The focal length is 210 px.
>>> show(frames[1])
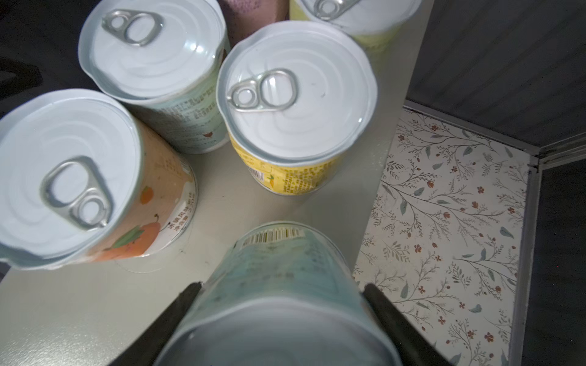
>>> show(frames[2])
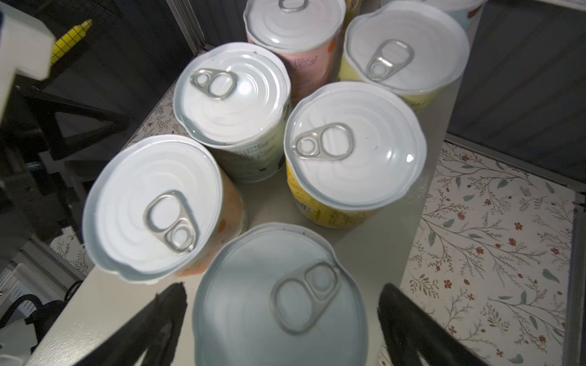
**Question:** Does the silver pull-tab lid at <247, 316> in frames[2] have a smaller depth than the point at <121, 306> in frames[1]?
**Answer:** yes

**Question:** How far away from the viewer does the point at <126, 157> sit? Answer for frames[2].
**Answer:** approximately 12.2 cm

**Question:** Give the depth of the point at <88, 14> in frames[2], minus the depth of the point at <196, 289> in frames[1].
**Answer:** 29.9 cm

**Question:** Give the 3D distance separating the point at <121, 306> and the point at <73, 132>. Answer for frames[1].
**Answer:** approximately 10.3 cm

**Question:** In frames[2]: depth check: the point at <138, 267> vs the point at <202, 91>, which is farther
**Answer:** the point at <202, 91>

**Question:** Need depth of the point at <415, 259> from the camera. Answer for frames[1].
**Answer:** approximately 45.9 cm

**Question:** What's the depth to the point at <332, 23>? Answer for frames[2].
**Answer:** approximately 14.6 cm

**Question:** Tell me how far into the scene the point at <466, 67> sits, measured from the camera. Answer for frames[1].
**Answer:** approximately 45.2 cm

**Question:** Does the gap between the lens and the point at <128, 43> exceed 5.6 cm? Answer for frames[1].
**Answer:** yes

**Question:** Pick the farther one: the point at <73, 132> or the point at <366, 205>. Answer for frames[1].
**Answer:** the point at <366, 205>

